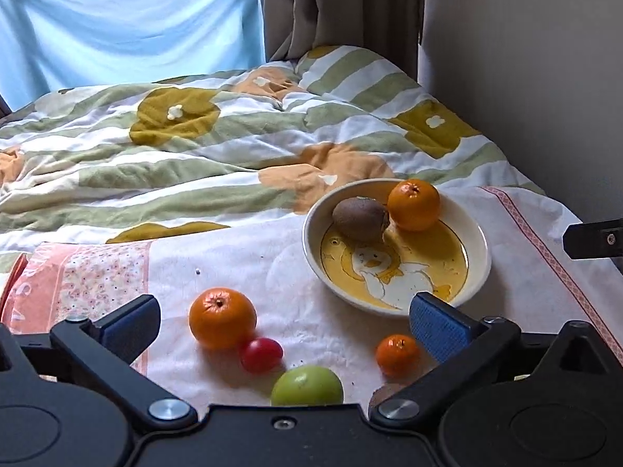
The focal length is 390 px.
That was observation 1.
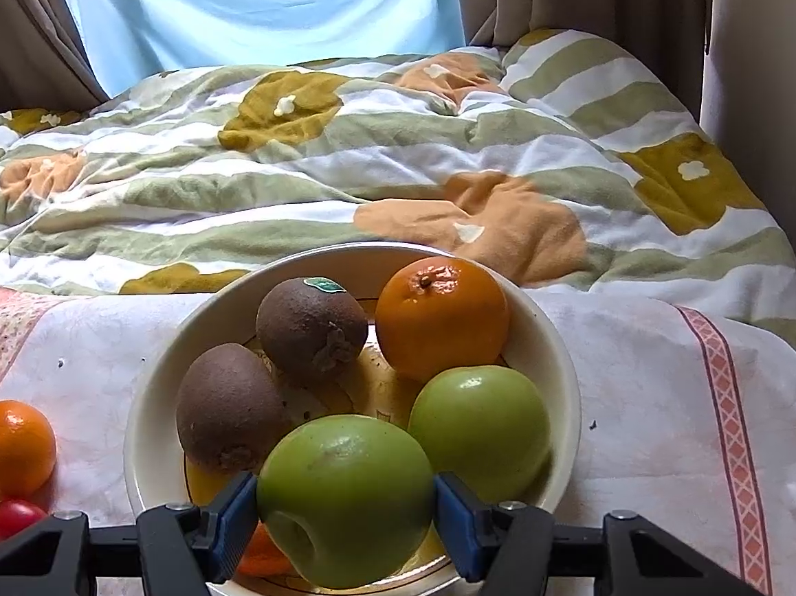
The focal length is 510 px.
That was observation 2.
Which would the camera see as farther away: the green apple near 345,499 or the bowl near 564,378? bowl
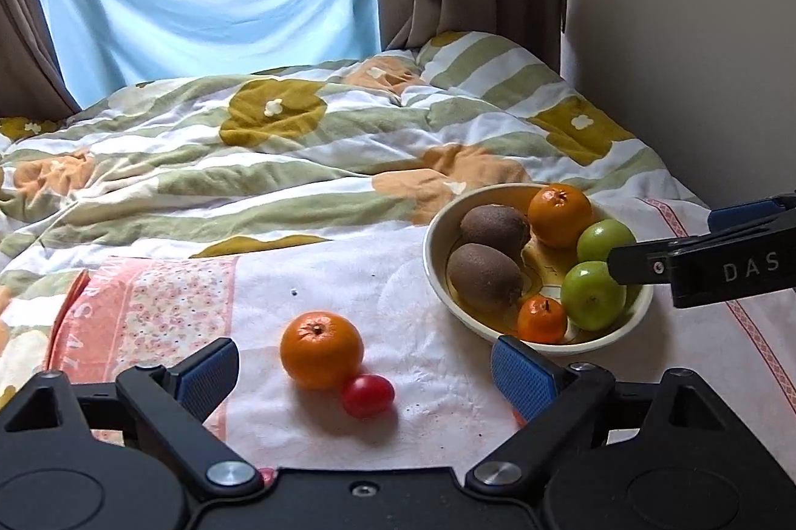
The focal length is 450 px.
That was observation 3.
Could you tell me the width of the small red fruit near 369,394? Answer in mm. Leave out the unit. 36
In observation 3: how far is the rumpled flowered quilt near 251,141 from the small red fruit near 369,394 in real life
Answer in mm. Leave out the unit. 753
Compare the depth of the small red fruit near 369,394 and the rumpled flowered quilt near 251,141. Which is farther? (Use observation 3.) rumpled flowered quilt
